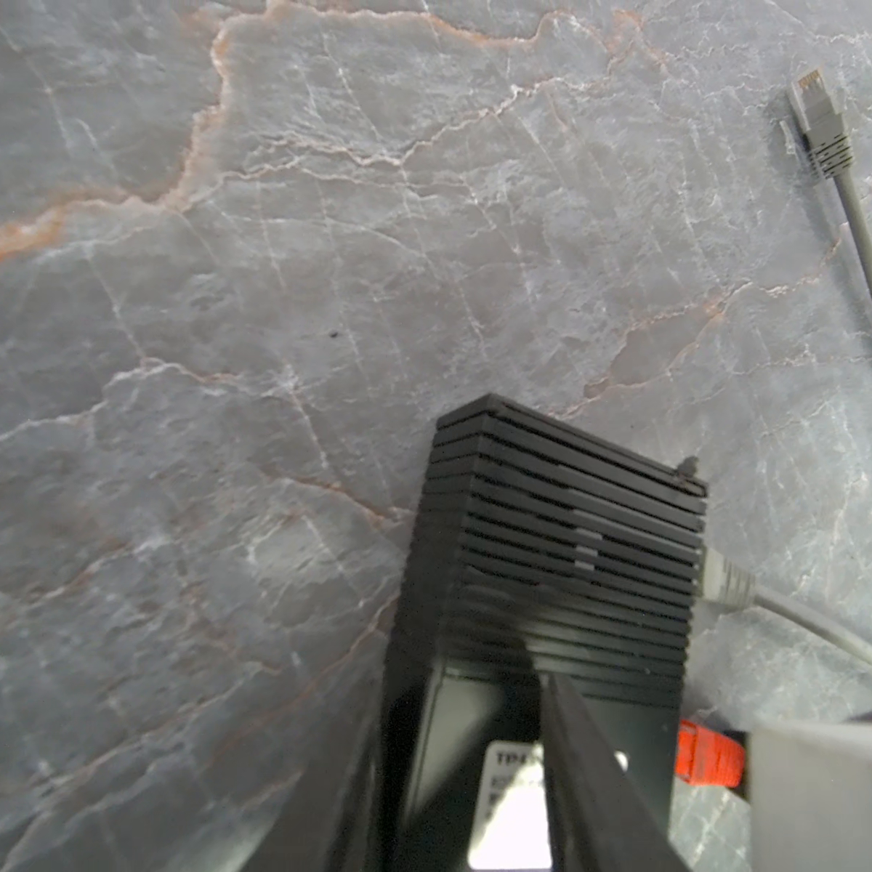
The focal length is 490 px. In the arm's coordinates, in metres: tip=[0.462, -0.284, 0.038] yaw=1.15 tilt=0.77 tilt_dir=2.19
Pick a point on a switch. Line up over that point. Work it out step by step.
Switch: at (556, 542)
Spot straight below the gripper: (450, 713)
Error right in the picture ~ 0.021 m
Error up in the picture ~ 0.030 m
Picture right, in the arm's axes = (cos(yaw), sin(yaw)) = (cos(1.15), sin(1.15)) = (0.408, 0.913)
Picture up, in the arm's axes = (-sin(yaw), cos(yaw)) = (-0.913, 0.408)
Move = error right * picture right + error up * picture up = 0.021 * (0.408, 0.913) + 0.030 * (-0.913, 0.408) = (-0.019, 0.031) m
Target = tip + move = (0.462, -0.284) + (-0.019, 0.031) = (0.443, -0.253) m
Length of the move = sqrt((-0.019)**2 + 0.031**2) = 0.036 m
Lined up before the move (within 0.02 m)? 0.036 >= 0.02, so no
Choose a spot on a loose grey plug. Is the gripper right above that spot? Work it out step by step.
Loose grey plug: at (822, 121)
Spot straight below the gripper: (450, 713)
Error right in the picture ~ 0.181 m
Error up in the picture ~ 0.193 m
Picture right, in the arm's axes = (cos(yaw), sin(yaw)) = (cos(1.15), sin(1.15)) = (0.408, 0.913)
Picture up, in the arm's axes = (-sin(yaw), cos(yaw)) = (-0.913, 0.408)
Move = error right * picture right + error up * picture up = 0.181 * (0.408, 0.913) + 0.193 * (-0.913, 0.408) = (-0.102, 0.244) m
Target = tip + move = (0.462, -0.284) + (-0.102, 0.244) = (0.360, -0.040) m
Length of the move = sqrt((-0.102)**2 + 0.244**2) = 0.264 m
Lined up (within 0.02 m)? 0.264 >= 0.02, so no
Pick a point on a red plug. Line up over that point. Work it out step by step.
Red plug: at (706, 750)
Spot straight below the gripper: (450, 713)
Error right in the picture ~ 0.082 m
Error up in the picture ~ -0.024 m
Picture right, in the arm's axes = (cos(yaw), sin(yaw)) = (cos(1.15), sin(1.15)) = (0.408, 0.913)
Picture up, in the arm's axes = (-sin(yaw), cos(yaw)) = (-0.913, 0.408)
Move = error right * picture right + error up * picture up = 0.082 * (0.408, 0.913) + (-0.024) * (-0.913, 0.408) = (0.055, 0.065) m
Target = tip + move = (0.462, -0.284) + (0.055, 0.065) = (0.517, -0.219) m
Length of the move = sqrt(0.055**2 + 0.065**2) = 0.085 m
Lined up before the move (within 0.02 m)? 0.085 >= 0.02, so no
